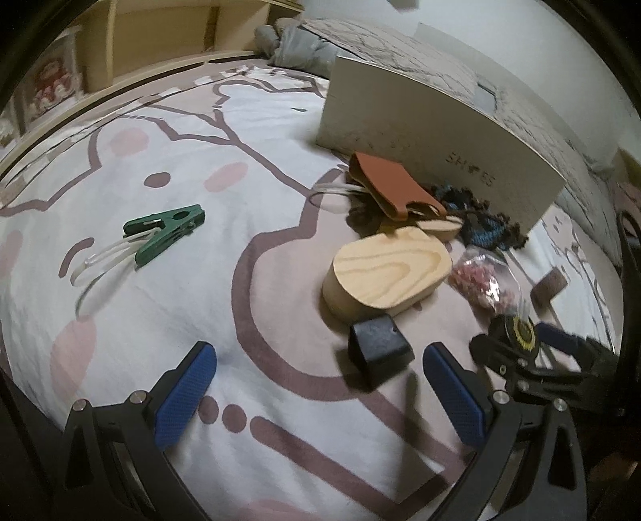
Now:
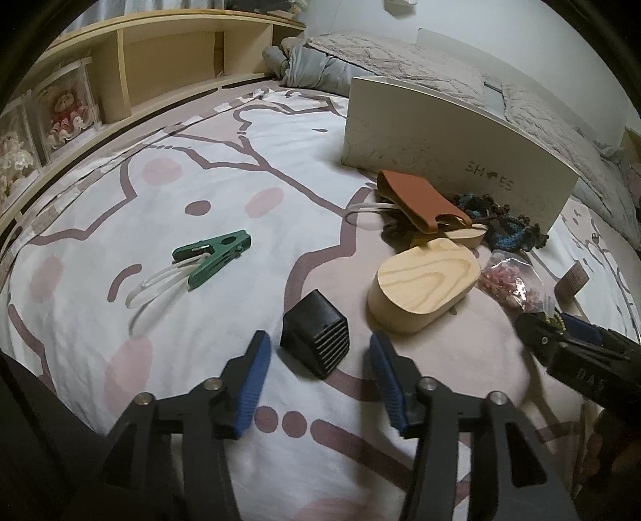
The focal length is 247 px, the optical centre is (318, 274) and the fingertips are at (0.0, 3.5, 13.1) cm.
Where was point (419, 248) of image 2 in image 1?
[384, 235]
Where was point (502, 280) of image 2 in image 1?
[475, 278]
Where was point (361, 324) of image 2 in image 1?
[312, 313]
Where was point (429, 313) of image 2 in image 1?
[389, 307]
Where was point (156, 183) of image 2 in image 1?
[121, 153]
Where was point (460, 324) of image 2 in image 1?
[425, 321]
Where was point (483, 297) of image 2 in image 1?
[453, 294]
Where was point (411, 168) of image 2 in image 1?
[387, 153]
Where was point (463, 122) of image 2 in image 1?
[449, 113]
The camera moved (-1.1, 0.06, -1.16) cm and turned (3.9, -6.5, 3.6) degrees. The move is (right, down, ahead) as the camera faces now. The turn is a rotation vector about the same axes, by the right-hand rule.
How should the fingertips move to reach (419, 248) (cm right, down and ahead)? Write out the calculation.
Match in image 1: (384, 235)
Lens distortion: small
Corrected for the turn = (384, 235) rotated by (-3.9, 6.5, -3.6) degrees = (412, 246)
Parallax in x = 412 − 419 = -7 px, too small to triangulate
Depth by eye ≈ 15.0 cm
Right of the camera ≈ 6.5 cm
Down from the camera ≈ -1.7 cm
From the fingertips = (right, down, depth) − fingertips = (6.5, -1.7, 15.0) − (0.0, 3.5, 13.1) = (6.5, -5.2, 1.9) cm
Between the fingers? no
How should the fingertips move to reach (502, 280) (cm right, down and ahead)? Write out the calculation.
Match in image 1: (475, 278)
Lens distortion: too large to triangulate
Depth by eye ≈ 15.0 cm
Right of the camera ≈ 14.1 cm
Down from the camera ≈ 0.5 cm
From the fingertips = (right, down, depth) − fingertips = (14.1, 0.5, 15.0) − (0.0, 3.5, 13.1) = (14.1, -3.0, 1.9) cm
Between the fingers? no
